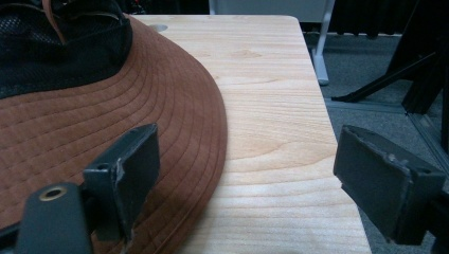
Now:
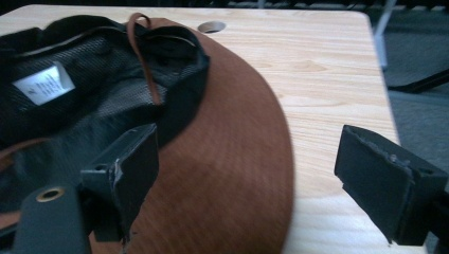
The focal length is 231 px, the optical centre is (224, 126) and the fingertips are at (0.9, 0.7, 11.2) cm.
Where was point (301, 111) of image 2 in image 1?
[236, 88]
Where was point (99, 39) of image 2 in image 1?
[11, 19]
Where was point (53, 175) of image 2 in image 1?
out of view
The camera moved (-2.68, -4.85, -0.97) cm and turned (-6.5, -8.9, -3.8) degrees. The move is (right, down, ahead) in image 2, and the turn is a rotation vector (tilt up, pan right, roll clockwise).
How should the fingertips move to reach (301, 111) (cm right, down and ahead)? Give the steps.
In image 1: (236, 88)
Lens distortion: small
Without the rotation = (236, 88) rotated by (6.5, 8.9, 3.8) degrees = (277, 61)
Shift in y = 61 - 111 = -50 px
Pixels from centre = 61 - 126 = -65 px
Depth = (focal length * move down - pixels from centre * move ahead) / shift = (231 * (-4.85) - (-65) * (-0.97)) / (-50) = (-1120.35 - 63.05) / (-50) = -1183.4 / (-50) = 23.7 cm
Right of the camera = (x - centre x) * depth / focal length = (301 - 224) * 23.7 / 231 = 7.9 cm
Down from the camera = (y - centre y) * depth / focal length = (111 - 126) * 23.7 / 231 = -1.5 cm
From the fingertips = (right, down, depth) - fingertips = (7.9, -1.5, 23.7) - (0.9, 0.7, 11.2) = (7.0, -2.2, 12.5) cm
Between the fingers? no
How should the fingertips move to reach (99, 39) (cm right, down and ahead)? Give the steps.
In image 1: (11, 19)
Lens distortion: small
Without the rotation = (11, 19) rotated by (6.5, 8.9, 3.8) degrees = (67, -12)
Shift in y = -12 - 39 = -51 px
Pixels from centre = -12 - 126 = -138 px
Depth = (focal length * move down - pixels from centre * move ahead) / shift = (231 * (-4.85) - (-138) * (-0.97)) / (-51) = (-1120.35 - 133.86) / (-51) = -1254.21 / (-51) = 24.6 cm
Right of the camera: about -13.5 cm
Down from the camera: about -9.3 cm
From the fingertips = (right, down, depth) - fingertips = (-13.5, -9.3, 24.6) - (0.9, 0.7, 11.2) = (-14.4, -10.0, 13.4) cm
Between the fingers? no
